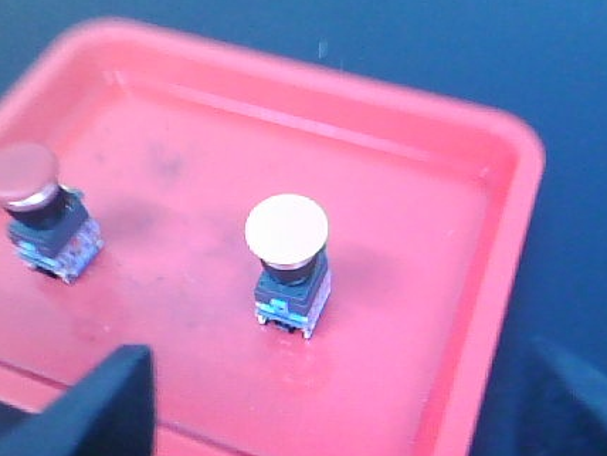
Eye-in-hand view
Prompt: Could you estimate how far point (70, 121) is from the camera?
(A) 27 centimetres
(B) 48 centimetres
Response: (B)

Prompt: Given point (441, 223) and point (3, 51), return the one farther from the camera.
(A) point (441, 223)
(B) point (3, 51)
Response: (B)

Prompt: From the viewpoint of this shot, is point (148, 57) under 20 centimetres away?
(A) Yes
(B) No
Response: (B)

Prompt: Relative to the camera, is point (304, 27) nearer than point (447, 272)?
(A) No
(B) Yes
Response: (A)

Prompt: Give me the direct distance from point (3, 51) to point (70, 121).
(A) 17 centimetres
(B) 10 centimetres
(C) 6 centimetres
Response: (B)

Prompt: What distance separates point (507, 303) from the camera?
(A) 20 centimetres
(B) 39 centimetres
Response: (B)

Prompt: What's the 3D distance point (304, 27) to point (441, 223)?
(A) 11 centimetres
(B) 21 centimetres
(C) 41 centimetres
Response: (B)

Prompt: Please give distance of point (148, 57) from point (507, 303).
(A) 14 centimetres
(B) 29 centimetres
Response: (B)

